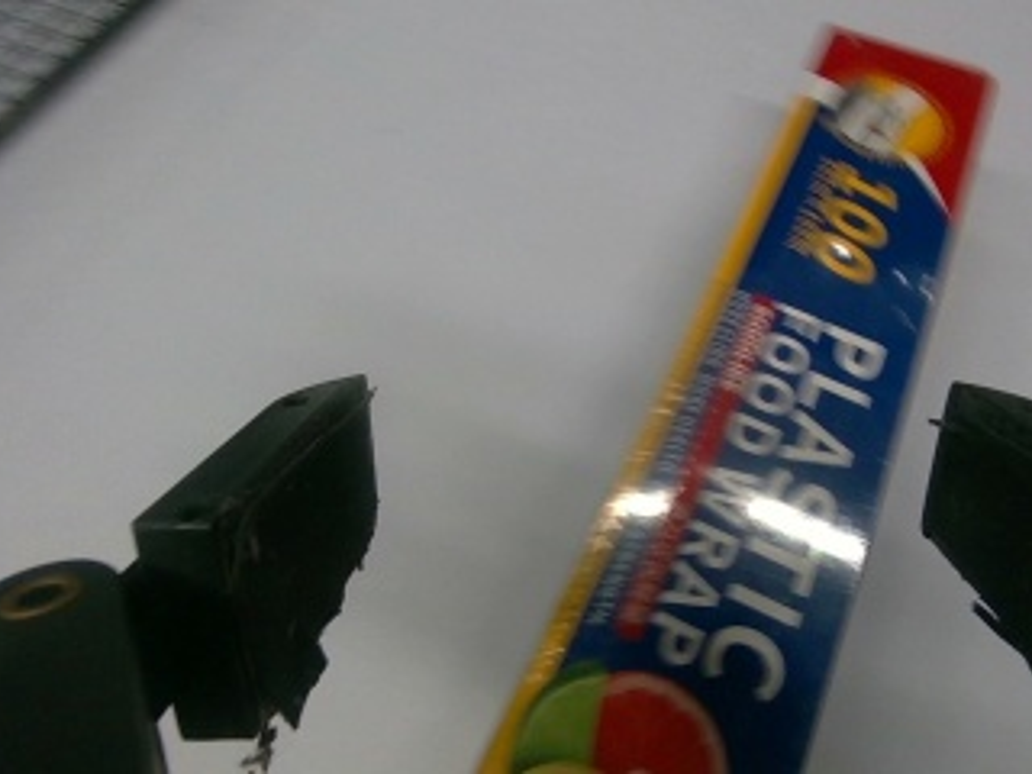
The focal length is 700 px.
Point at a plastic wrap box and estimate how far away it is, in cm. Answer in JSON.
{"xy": [769, 469], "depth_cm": 15.0}
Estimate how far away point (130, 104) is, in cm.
27.4
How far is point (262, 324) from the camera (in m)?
0.228
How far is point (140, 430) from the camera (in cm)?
21.0
